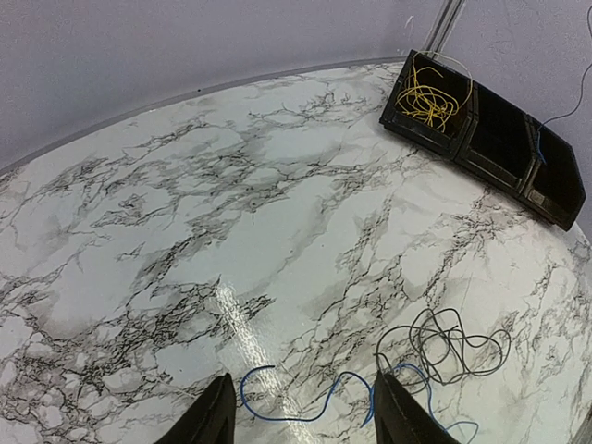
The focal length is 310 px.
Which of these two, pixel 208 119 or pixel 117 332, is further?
pixel 208 119

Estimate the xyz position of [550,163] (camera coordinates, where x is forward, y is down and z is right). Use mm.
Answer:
(461, -125, 479)

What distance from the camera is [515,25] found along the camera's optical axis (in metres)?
0.433

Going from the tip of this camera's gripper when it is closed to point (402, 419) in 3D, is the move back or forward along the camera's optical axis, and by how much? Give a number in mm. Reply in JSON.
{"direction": "back", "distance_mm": 29}

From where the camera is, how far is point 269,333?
27.5cm

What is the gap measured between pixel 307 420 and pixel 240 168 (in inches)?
11.06

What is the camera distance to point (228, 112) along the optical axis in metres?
0.412

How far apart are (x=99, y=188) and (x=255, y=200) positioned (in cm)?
19.5

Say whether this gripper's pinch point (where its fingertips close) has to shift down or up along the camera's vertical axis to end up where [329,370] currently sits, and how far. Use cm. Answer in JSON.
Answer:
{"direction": "down", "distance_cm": 7.7}

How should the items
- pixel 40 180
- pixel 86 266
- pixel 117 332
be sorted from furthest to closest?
pixel 40 180, pixel 86 266, pixel 117 332

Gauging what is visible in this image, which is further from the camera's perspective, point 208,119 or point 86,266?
point 208,119

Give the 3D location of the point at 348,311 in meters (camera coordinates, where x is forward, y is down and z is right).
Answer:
(0.297, 0.081, 0.046)

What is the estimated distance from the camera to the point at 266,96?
1.446ft

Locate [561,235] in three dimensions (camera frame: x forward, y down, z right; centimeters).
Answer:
(41.0, 1.2, 44.6)

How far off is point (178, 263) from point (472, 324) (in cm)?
32.6

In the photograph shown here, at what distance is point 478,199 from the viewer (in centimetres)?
40.7

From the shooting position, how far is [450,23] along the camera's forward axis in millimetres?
549

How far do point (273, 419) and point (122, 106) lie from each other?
449mm

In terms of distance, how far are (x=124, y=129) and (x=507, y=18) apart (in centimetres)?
72.7

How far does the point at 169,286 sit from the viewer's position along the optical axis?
281mm

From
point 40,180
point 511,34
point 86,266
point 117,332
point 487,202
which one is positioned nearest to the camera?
point 117,332

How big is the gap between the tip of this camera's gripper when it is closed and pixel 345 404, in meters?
0.195

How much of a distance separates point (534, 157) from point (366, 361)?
14.87 inches

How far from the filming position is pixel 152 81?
1.270ft

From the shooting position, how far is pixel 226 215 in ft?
1.081

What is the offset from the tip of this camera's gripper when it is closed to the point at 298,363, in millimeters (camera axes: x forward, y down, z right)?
(172, 70, -4)

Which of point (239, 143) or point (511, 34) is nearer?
point (239, 143)
